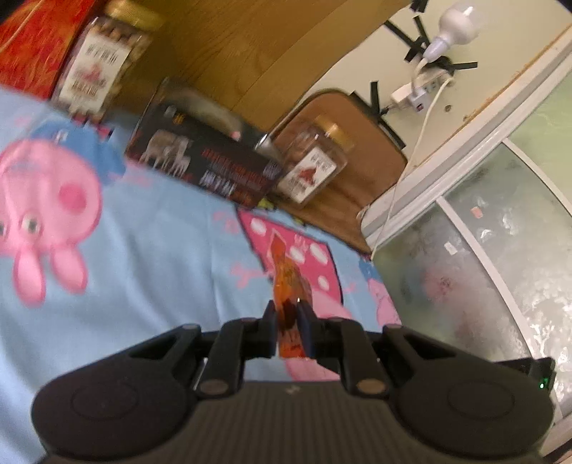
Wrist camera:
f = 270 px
Operator: Checking: how far is the wooden chair located at (x=358, y=168) from my camera right now, in inches? Format: JSON
Robot: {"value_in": 23.5}
Operator: Along the viewing direction, how far away is the orange snack packet located at (x=288, y=282), in inches? Format: JSON
Robot: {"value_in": 6.0}
Operator: If you measured from the camera, would the blue cartoon-print bedsheet located at (x=150, y=228) or pixel (x=455, y=51) be closer? Format: JSON
Robot: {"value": "blue cartoon-print bedsheet located at (x=150, y=228)"}
Operator: Estimate the real-world distance between the blue cartoon-print bedsheet located at (x=150, y=228) and the wooden chair located at (x=358, y=168). Report lengths in inches. Format: JSON
Robot: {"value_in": 19.7}
